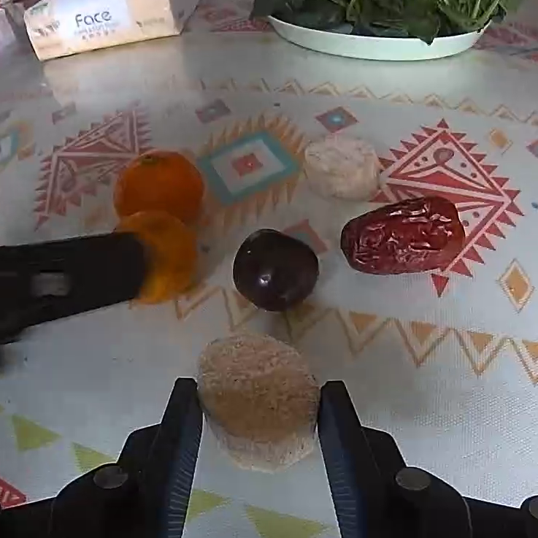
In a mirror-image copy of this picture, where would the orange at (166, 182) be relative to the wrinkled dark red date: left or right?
Right.
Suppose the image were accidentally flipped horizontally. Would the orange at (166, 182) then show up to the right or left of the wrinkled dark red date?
Right.
